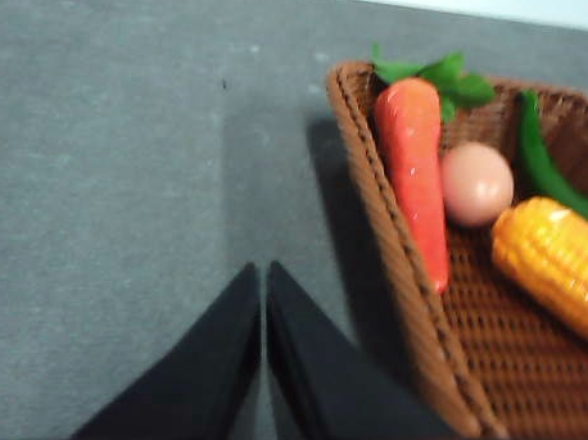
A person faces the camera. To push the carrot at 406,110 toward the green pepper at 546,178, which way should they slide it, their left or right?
left

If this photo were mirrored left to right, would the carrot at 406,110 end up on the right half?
no

